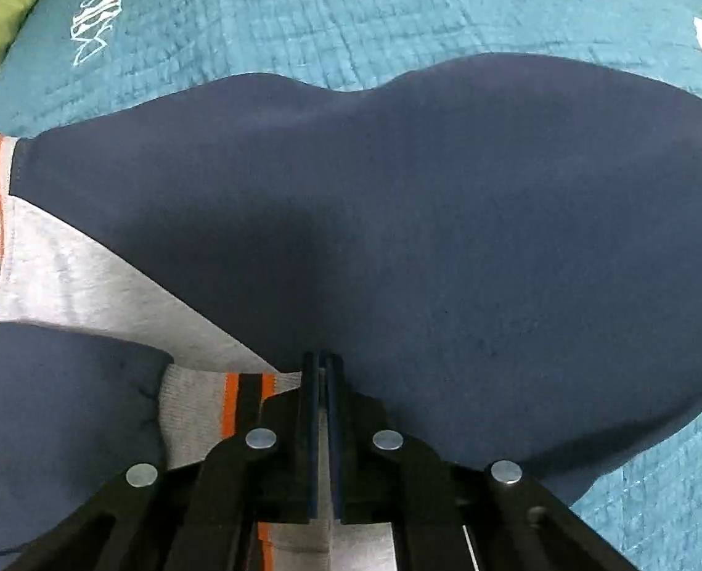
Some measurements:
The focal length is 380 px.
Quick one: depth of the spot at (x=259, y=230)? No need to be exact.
About 5 inches
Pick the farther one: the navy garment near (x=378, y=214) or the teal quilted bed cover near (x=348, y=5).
The teal quilted bed cover
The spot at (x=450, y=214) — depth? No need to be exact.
About 5 inches
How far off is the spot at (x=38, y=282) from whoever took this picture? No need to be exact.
About 5 inches
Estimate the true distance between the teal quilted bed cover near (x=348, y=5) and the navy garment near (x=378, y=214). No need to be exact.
About 5 inches
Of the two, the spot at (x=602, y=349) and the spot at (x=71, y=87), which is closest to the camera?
The spot at (x=602, y=349)
